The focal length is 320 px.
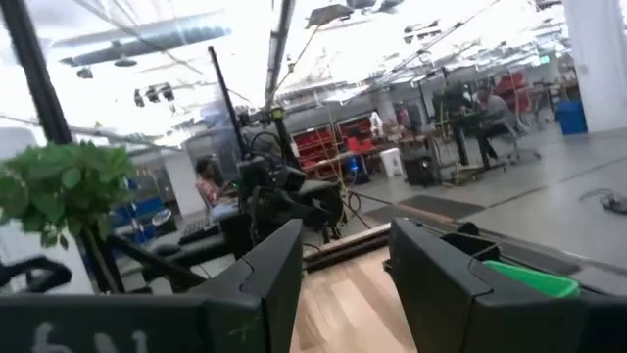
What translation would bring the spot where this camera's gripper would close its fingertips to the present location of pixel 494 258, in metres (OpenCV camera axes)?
(0.279, 0.113, 0.404)

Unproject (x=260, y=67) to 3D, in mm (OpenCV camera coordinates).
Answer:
(-775, -1512, 4337)

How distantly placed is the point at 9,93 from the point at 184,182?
5.794 ft

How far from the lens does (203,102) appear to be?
4.084 m

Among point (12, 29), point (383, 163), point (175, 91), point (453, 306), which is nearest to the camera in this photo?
point (453, 306)

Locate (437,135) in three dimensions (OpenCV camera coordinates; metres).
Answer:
(1.770, -0.612, 4.638)

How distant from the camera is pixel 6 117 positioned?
2585 millimetres

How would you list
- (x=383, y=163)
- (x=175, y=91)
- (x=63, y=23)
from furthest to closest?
(x=383, y=163), (x=175, y=91), (x=63, y=23)

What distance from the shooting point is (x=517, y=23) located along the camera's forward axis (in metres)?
4.354

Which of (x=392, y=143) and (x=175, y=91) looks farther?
(x=392, y=143)

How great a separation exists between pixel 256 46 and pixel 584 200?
3944 millimetres

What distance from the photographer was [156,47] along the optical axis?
3.745 meters

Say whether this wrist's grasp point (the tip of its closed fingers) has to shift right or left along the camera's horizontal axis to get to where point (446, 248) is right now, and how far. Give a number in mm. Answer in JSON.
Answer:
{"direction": "right", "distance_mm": 22}

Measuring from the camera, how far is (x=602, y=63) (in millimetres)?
3741

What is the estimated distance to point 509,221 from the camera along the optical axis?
2.677 metres

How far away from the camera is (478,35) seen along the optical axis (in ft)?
14.587

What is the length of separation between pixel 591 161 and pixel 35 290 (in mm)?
4778

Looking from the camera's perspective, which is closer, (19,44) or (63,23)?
(19,44)

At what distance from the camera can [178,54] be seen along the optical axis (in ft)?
12.740

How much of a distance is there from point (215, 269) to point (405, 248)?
1.280 meters

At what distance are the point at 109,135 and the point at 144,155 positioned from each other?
0.561 m

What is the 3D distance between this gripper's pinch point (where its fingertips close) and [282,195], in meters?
0.508

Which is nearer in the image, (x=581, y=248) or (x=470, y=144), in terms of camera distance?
(x=581, y=248)

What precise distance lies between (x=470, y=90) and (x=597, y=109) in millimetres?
1478

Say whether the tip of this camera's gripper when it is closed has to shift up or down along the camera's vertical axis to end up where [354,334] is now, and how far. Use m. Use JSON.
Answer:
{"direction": "down", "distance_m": 0.207}

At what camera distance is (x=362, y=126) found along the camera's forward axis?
459.3cm

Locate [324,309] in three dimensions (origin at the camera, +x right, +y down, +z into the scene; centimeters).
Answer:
(1.4, 22.4, 53.8)
